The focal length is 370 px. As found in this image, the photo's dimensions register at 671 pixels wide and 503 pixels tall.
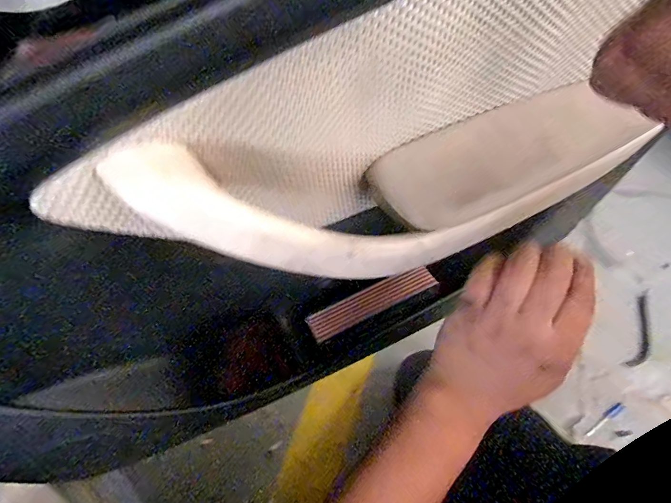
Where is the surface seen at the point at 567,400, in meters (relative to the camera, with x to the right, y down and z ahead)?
(0.571, 0.368, 0.914)

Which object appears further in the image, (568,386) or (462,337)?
(568,386)

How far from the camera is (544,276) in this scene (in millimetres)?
254

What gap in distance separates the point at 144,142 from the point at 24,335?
245mm

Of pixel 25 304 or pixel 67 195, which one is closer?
pixel 67 195

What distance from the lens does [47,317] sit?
337 mm

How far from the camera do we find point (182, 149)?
21.4 cm

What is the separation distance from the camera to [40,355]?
32.2 cm

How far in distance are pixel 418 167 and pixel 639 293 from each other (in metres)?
1.11

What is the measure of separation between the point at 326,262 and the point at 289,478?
547 millimetres

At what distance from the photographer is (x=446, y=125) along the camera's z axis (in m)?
0.32

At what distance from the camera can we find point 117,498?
613mm

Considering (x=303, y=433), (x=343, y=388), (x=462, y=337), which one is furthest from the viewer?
(x=343, y=388)

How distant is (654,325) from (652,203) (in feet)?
1.09

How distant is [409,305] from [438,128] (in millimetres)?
246

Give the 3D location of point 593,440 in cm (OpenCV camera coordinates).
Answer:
(58.9, 43.3, 84.6)

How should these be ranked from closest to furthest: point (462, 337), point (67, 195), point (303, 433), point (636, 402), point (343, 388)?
point (67, 195)
point (462, 337)
point (303, 433)
point (343, 388)
point (636, 402)

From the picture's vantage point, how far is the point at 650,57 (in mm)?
165

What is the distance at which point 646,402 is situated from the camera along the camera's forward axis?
89.9cm

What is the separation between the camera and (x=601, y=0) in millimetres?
275

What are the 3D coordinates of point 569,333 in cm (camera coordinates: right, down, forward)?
(15.6, 5.5, 24.7)

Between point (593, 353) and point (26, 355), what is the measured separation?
116.3 centimetres

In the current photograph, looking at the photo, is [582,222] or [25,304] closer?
[25,304]
